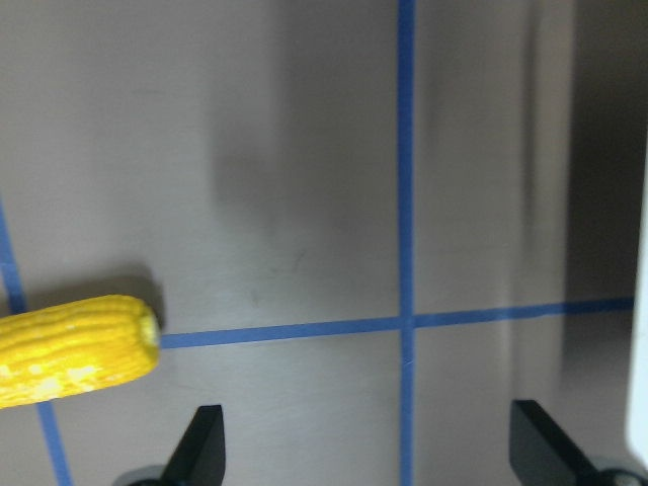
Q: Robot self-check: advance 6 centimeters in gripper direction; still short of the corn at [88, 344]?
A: yep
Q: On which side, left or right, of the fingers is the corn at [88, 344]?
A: I'd say left.
